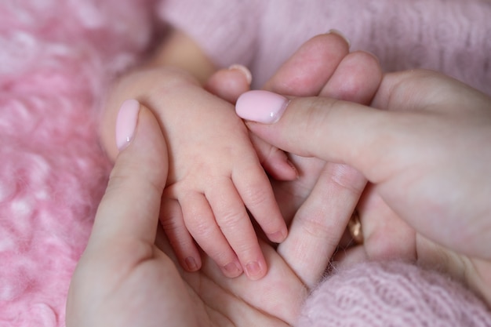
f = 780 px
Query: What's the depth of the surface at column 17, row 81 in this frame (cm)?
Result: It's roughly 33 centimetres from the lens.
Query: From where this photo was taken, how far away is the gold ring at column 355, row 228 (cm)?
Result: Roughly 30 centimetres from the viewpoint.
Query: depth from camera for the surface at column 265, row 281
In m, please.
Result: 0.27 metres, roughly.
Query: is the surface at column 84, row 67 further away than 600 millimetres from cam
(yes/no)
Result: no
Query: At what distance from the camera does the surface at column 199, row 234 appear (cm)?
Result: That's 27 centimetres.
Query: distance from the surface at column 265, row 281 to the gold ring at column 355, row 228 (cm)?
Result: Estimated: 4 centimetres.
